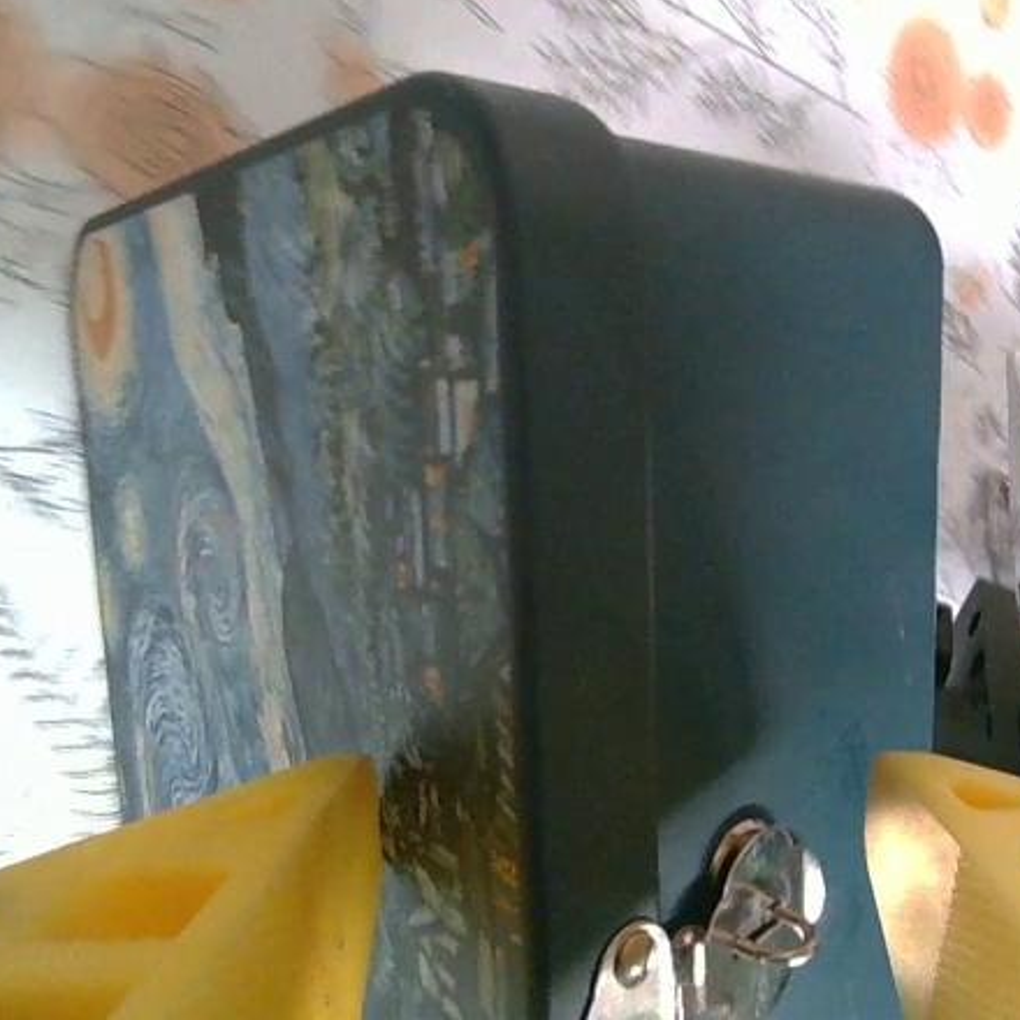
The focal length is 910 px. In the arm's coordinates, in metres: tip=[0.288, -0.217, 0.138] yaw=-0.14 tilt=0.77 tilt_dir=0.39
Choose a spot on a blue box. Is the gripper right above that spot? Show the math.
Blue box: pixel (724, 441)
Where the gripper would land: (632, 795)
Gap right in the image ≈ 0.010 m
Gap up in the image ≈ 0.037 m
Image right, in the arm's axes = (cos(yaw), sin(yaw)) = (cos(-0.14), sin(-0.14)) = (0.990, -0.140)
Image up, in the arm's axes = (-sin(yaw), cos(yaw)) = (0.140, 0.990)
Move = gap right × image right + gap up × image up = 0.010 × (0.990, -0.140) + 0.037 × (0.140, 0.990) = (0.015, 0.035) m
New position = tip + move = (0.288, -0.217) + (0.015, 0.035) = (0.303, -0.182) m
Distance to move = √(0.015² + 0.035²) = 0.038 m
Lined up (within 0.02 m)? 0.038 ≥ 0.02, so no
